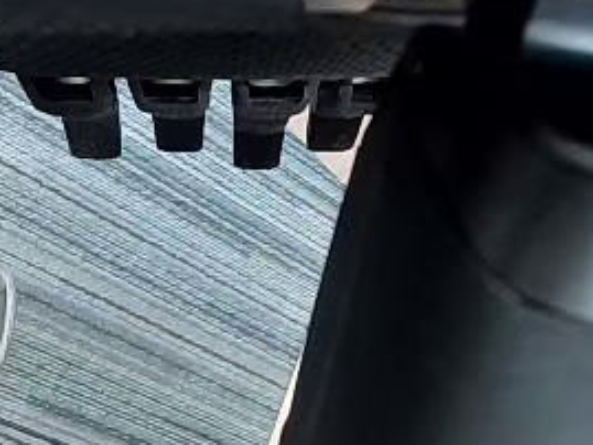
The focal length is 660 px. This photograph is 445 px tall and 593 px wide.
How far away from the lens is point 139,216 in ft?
1.852

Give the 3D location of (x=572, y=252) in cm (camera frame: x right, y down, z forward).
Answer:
(1.8, 0.2, 4.6)

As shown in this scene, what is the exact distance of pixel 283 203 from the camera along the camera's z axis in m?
0.652

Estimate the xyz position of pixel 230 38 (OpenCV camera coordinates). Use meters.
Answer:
(-0.007, -0.020, 0.074)

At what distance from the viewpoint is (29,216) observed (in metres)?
0.512

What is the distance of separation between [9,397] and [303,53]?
1.601 feet

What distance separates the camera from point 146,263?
56.2 centimetres

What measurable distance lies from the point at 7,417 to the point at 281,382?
0.250m

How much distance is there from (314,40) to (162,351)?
51.6cm

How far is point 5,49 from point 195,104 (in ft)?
0.226

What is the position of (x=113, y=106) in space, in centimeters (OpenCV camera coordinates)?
(-3.6, -2.3, 12.8)

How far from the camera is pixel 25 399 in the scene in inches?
19.21

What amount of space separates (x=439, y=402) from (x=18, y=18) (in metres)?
0.052

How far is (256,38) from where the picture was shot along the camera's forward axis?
0.073 meters

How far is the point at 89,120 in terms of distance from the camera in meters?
0.130

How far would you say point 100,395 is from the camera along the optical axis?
52.0cm

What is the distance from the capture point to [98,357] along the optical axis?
0.525m
